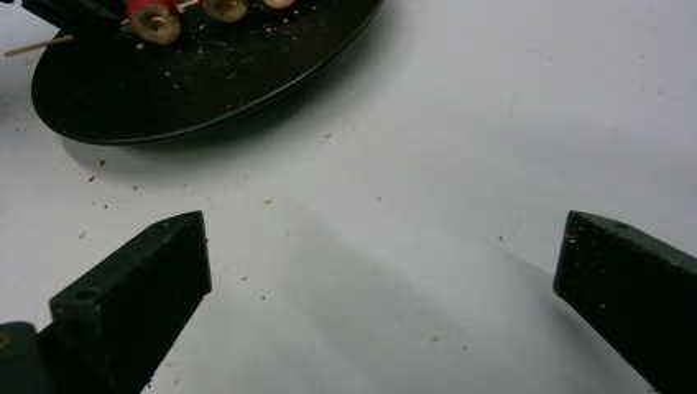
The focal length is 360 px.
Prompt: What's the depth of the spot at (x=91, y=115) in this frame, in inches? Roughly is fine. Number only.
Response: 7

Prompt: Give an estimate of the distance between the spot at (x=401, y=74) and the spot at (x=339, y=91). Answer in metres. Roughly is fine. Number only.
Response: 0.03

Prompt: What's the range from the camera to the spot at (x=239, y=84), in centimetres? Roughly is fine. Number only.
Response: 17

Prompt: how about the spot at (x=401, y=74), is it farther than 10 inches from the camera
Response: Nope

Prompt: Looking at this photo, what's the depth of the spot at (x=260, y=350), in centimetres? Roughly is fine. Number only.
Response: 11

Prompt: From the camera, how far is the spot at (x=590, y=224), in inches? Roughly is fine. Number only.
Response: 3

